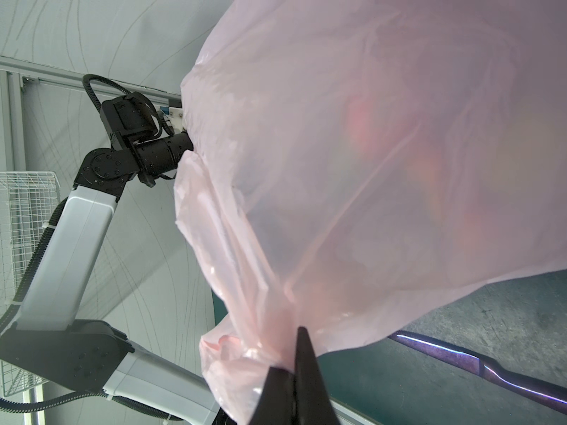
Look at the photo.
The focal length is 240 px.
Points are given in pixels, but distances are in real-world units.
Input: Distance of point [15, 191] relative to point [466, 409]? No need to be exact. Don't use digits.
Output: Eighty-six centimetres
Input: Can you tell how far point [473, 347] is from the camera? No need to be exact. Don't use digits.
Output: Twenty-five centimetres
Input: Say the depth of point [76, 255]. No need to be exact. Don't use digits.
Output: Thirty-three centimetres
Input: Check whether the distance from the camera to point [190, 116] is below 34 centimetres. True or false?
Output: True
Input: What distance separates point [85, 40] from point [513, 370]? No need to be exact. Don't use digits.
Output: Ninety centimetres
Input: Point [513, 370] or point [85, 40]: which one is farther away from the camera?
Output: Point [85, 40]
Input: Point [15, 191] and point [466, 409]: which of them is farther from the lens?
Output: Point [15, 191]
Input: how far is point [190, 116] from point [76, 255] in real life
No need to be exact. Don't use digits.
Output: Twenty-nine centimetres
